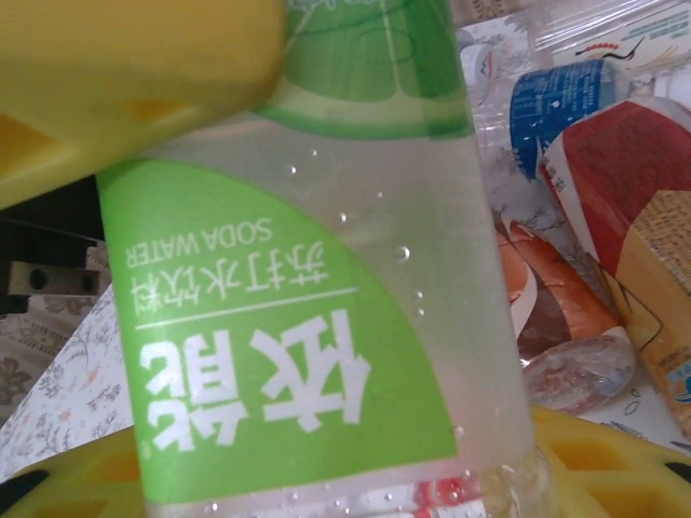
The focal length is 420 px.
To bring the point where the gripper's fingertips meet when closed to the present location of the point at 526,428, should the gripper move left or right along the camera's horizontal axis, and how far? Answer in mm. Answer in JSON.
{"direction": "right", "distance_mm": 23}

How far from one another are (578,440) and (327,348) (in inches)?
1.86

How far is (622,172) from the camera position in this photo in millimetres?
175

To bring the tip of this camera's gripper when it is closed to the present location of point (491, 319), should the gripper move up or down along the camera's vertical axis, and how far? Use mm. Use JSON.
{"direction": "up", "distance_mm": 27}

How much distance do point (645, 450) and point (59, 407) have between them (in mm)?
558

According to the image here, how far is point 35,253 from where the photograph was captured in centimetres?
11.7

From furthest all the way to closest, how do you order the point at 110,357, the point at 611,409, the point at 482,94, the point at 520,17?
the point at 110,357 > the point at 520,17 > the point at 482,94 > the point at 611,409

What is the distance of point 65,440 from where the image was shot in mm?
417

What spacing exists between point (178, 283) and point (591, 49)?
1.017 feet

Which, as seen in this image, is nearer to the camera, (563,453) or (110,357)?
(563,453)

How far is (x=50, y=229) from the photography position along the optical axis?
112mm

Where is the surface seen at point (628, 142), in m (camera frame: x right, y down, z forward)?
(0.121, -0.050, 0.180)

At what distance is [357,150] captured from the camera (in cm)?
5.5

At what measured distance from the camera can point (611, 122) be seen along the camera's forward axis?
19.1cm

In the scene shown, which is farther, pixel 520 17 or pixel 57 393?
pixel 57 393

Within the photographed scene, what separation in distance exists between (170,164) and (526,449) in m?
0.061

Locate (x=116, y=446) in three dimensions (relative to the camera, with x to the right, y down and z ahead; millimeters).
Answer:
(-39, 31, 69)

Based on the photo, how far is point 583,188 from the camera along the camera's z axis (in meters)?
0.184

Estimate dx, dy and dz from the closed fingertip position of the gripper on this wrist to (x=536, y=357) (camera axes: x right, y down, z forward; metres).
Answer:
(0.068, 0.001, 0.063)

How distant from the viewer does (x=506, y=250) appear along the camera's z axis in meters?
0.194

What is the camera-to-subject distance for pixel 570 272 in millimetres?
179

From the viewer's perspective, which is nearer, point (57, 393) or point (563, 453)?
point (563, 453)

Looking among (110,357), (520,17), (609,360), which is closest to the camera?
(609,360)

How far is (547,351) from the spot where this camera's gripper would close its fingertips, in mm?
94

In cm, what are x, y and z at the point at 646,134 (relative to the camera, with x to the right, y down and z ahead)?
(12.7, -5.3, 17.8)

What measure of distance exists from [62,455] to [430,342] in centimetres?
6.2
